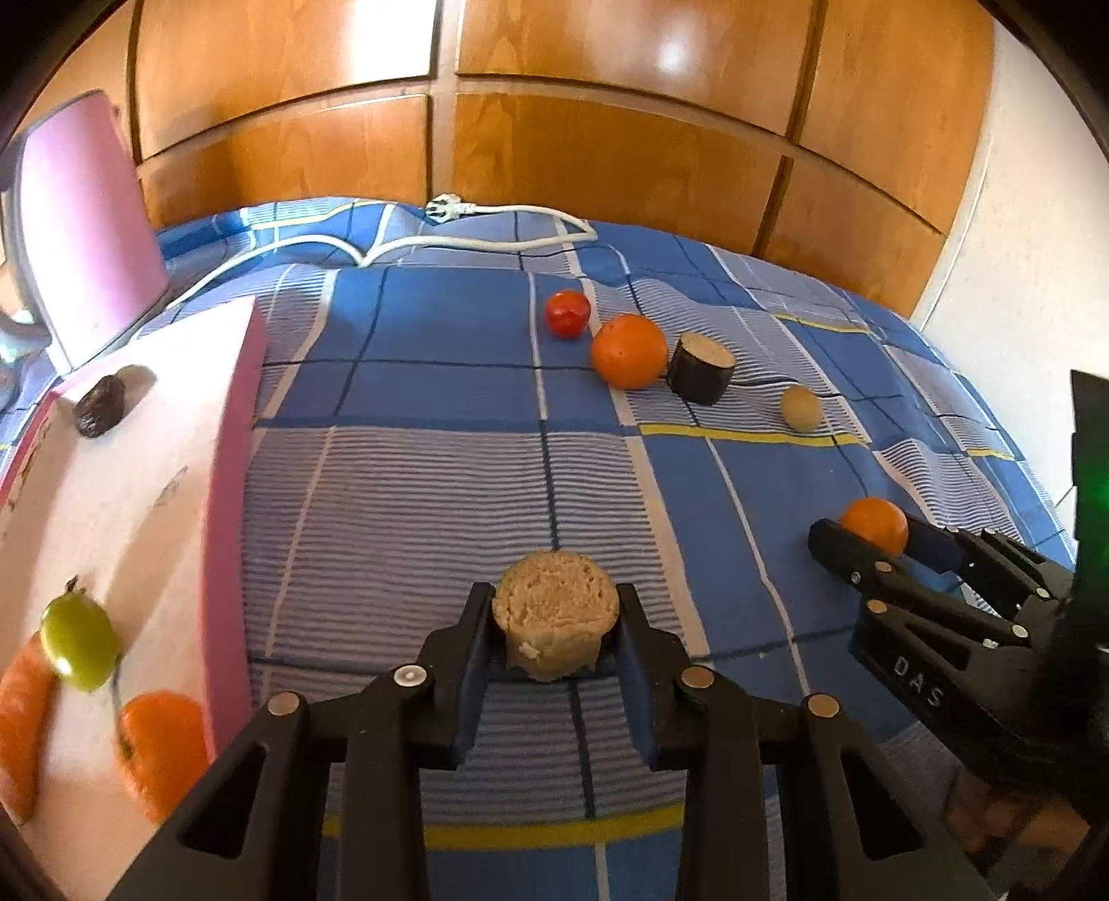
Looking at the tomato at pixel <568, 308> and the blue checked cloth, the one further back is the tomato.
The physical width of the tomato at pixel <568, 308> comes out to 0.025 metres.
